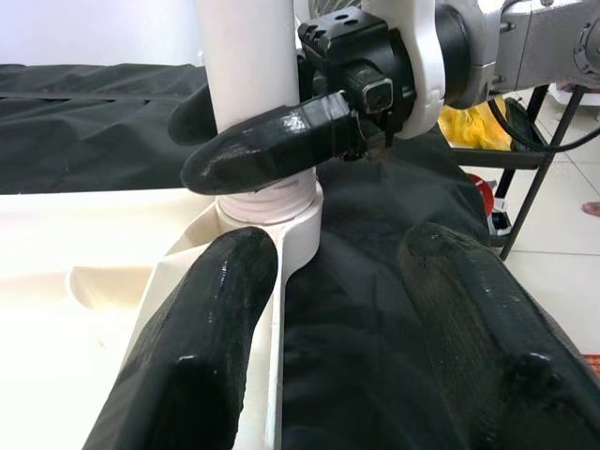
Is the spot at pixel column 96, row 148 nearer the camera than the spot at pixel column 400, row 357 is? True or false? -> False.
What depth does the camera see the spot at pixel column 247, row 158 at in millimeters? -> ~151 mm.
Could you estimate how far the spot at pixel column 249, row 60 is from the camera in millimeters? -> ~153 mm.
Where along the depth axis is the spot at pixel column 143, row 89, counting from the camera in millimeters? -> ~395 mm.
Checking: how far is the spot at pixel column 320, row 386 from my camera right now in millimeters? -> ~149 mm.
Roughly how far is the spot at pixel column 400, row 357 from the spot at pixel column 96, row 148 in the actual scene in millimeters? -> ~273 mm.
